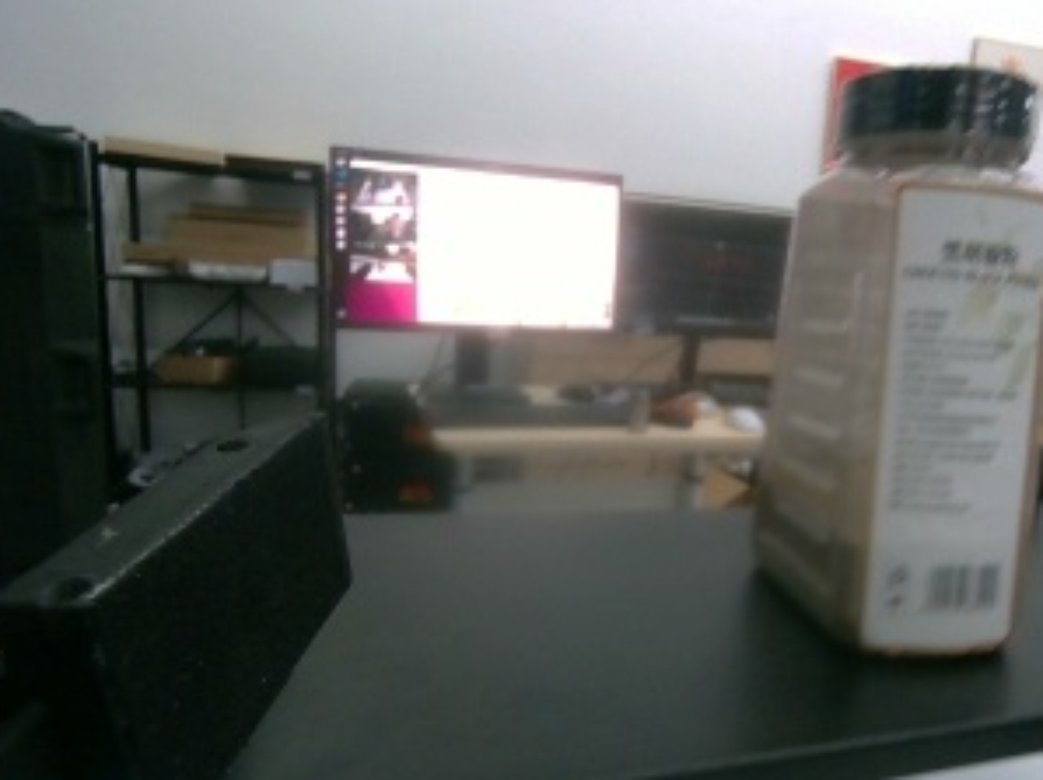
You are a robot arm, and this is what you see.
gripper aperture needed for the jar at 915,362 in cm? Roughly is fine.
About 9 cm.
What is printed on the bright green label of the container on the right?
The label is white, not green; it bears dark text and a barcode.
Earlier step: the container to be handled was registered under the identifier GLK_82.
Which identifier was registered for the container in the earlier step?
GLK_82
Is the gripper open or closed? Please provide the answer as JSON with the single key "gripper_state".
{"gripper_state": "open"}
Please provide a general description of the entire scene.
A dark tabletop occupies the foreground, with a clear container bearing a white label and a dark lid on the right and a black gripper part on the left. Behind it, a lit monitor and a darker screen stand near a light wooden desk. A black shelving unit holding cardboard boxes is placed against a pale wall on the left.
